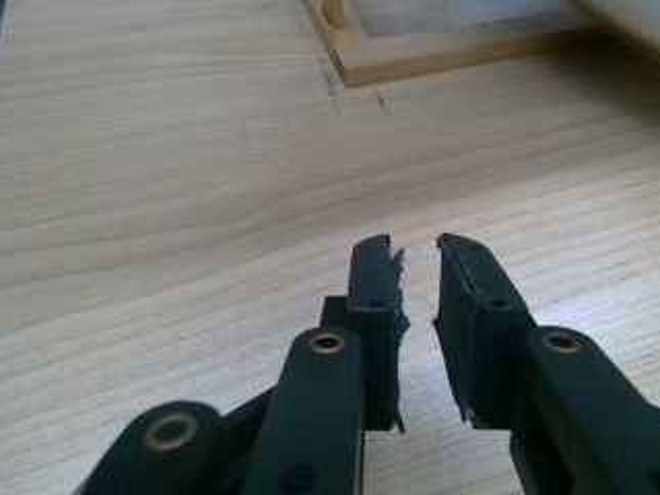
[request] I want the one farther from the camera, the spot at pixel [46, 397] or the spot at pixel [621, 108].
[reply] spot at pixel [621, 108]
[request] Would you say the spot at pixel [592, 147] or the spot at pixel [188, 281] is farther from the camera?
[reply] spot at pixel [592, 147]
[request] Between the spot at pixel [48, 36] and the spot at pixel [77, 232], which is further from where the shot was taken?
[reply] spot at pixel [48, 36]
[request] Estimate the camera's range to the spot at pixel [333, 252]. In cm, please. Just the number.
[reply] 16.3
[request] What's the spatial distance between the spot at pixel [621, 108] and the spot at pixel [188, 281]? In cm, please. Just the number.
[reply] 21.0
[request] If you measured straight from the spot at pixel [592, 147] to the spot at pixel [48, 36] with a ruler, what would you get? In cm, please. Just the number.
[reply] 27.4
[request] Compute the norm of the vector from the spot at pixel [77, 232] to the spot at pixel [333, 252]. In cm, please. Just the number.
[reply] 9.4
